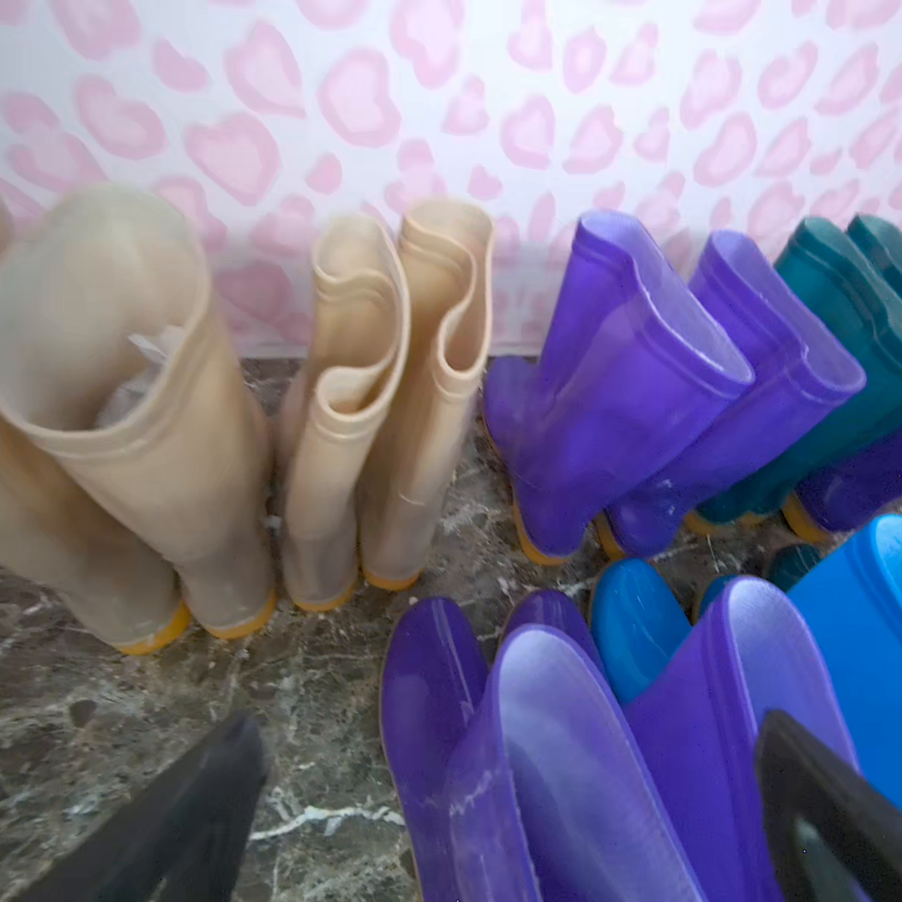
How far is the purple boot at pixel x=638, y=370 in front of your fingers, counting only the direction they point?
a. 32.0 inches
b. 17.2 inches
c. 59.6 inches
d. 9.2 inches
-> d.
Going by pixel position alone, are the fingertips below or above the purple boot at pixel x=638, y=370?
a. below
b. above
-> a.
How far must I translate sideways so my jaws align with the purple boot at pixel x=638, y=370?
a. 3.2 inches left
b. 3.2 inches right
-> b.
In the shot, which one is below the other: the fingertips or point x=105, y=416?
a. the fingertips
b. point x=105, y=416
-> a.
